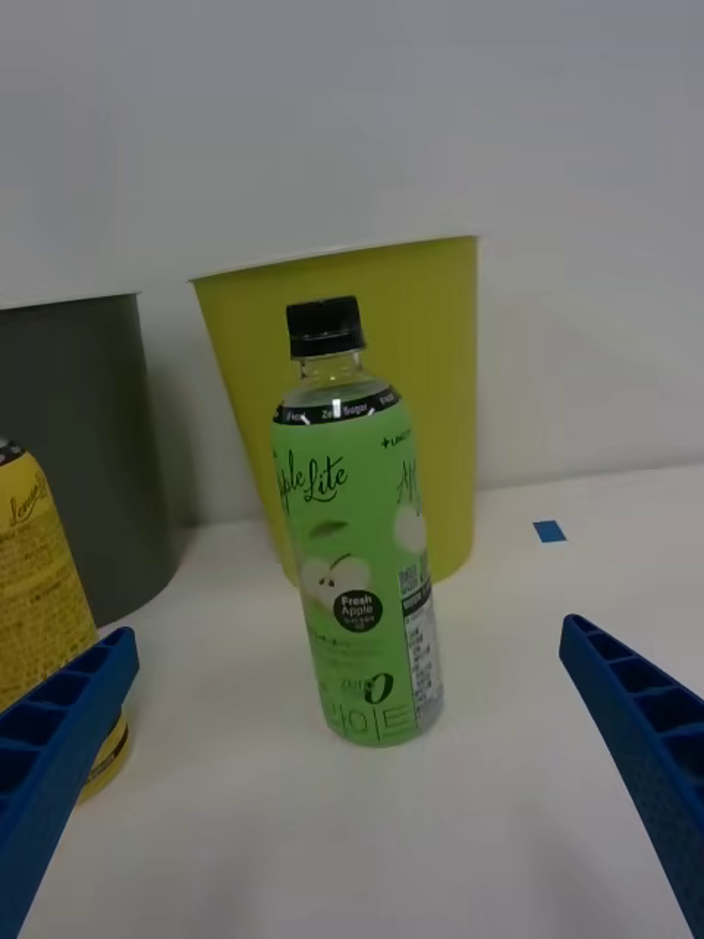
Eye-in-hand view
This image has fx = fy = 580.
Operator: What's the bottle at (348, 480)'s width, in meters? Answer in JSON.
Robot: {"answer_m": 0.058}
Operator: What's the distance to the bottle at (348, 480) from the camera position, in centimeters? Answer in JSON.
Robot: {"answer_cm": 22.7}
